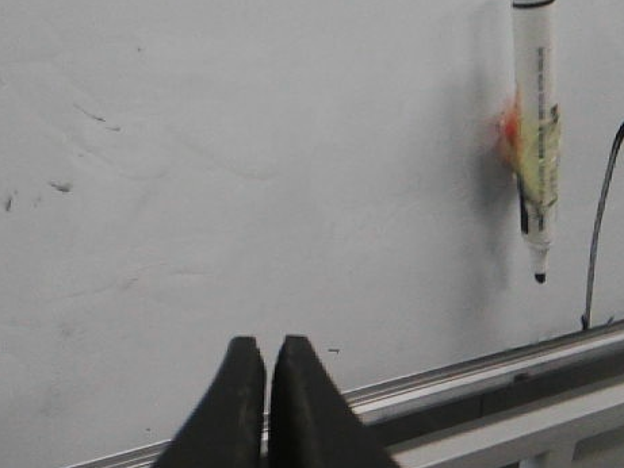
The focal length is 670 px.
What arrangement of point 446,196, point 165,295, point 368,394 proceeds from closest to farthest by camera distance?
point 165,295 < point 446,196 < point 368,394

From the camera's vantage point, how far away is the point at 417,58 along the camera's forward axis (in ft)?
0.875

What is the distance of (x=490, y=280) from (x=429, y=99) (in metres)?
0.103

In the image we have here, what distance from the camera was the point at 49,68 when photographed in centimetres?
20.9

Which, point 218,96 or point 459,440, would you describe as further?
point 459,440

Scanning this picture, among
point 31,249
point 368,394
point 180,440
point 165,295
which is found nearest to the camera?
point 180,440

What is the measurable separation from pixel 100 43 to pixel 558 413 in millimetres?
319

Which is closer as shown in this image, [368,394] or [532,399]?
[368,394]

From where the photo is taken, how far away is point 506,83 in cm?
29.1

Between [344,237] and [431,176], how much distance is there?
4.7cm

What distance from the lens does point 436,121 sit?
28.2cm

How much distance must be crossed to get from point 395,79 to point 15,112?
0.469 ft

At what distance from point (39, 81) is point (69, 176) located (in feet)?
0.111

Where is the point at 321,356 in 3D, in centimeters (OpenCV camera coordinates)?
(0.4, 5.5, 30.5)

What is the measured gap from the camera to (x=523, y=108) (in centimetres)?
28.0

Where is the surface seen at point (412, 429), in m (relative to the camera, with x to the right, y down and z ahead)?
(0.050, 0.099, 0.352)

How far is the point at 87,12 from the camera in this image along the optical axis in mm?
208

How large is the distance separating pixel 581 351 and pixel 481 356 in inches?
2.49

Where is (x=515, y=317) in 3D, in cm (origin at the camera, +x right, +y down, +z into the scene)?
(10.2, 4.2, 35.0)

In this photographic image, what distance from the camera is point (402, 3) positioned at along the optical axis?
25.4 cm

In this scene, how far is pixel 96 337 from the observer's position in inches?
9.97

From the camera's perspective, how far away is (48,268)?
23.5 centimetres

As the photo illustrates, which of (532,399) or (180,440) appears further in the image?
(532,399)
